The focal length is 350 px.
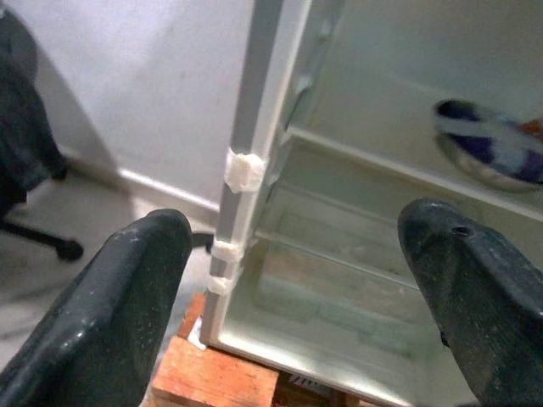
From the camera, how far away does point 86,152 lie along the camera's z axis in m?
0.966

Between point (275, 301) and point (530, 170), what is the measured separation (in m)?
0.439

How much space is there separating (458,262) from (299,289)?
52.4cm

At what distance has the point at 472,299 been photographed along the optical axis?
69 millimetres

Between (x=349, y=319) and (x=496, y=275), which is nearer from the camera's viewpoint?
(x=496, y=275)

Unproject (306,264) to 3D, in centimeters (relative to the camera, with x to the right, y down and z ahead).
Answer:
(4.7, 8.8, 51.2)

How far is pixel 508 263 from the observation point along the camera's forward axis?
0.212ft

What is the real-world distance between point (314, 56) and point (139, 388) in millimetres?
407

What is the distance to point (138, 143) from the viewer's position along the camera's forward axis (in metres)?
0.897

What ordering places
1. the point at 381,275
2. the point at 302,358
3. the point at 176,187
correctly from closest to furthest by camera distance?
the point at 381,275 < the point at 302,358 < the point at 176,187

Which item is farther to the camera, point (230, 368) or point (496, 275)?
point (230, 368)

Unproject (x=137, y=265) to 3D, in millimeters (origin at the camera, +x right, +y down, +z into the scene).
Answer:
(-27, 12, 66)

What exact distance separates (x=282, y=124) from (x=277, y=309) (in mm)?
410

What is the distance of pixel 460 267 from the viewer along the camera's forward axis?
0.239 feet

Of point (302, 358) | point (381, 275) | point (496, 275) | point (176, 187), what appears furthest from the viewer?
point (176, 187)

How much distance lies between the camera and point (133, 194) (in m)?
1.017

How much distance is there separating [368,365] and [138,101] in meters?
0.761

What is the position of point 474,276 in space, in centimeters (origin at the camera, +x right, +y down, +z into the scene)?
(4.0, 1.4, 6.8)

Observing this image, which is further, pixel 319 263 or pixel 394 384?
pixel 394 384

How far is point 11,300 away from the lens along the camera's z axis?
780 mm

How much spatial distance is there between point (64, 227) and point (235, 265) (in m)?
0.705

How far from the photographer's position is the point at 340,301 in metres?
0.581

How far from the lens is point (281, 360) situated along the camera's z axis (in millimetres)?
592
